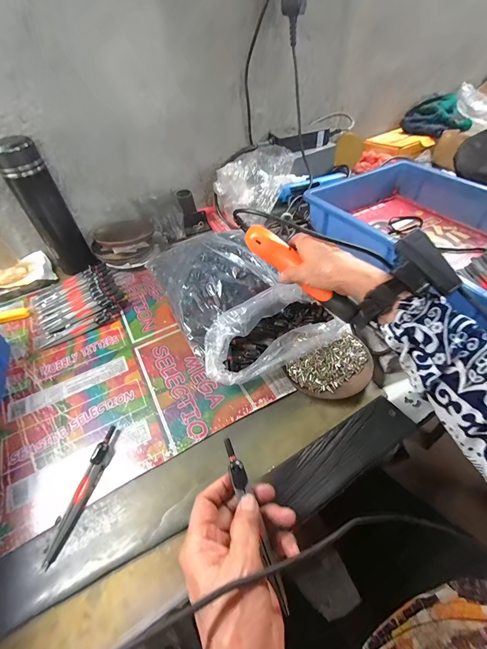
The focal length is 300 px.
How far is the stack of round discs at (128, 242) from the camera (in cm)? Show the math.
Opposite edges: (91, 250), (165, 239)
True size across the view ≈ 15.1 cm
Apparent size = √((165 - 91)² + (250 - 239)²) = 75 px
Depth = focal length · true size / apparent size = 300 · 15.1 / 75 = 60.4 cm
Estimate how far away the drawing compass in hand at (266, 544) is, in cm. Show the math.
Opposite edges: (225, 438), (287, 616)
True size across the view ≈ 16.0 cm
Apparent size = √((287 - 225)² + (616 - 438)²) = 188 px
Depth = focal length · true size / apparent size = 300 · 16.0 / 188 = 25.5 cm
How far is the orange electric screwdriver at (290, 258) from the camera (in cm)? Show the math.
Opposite edges: (246, 230), (355, 314)
True size across the view ≈ 18.6 cm
Apparent size = √((355 - 246)² + (314 - 230)²) = 138 px
Depth = focal length · true size / apparent size = 300 · 18.6 / 138 = 40.4 cm
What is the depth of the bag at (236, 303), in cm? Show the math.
Opposite edges: (205, 233), (275, 370)
True size across the view ≈ 23.8 cm
Apparent size = √((275 - 205)² + (370 - 233)²) = 154 px
Depth = focal length · true size / apparent size = 300 · 23.8 / 154 = 46.4 cm
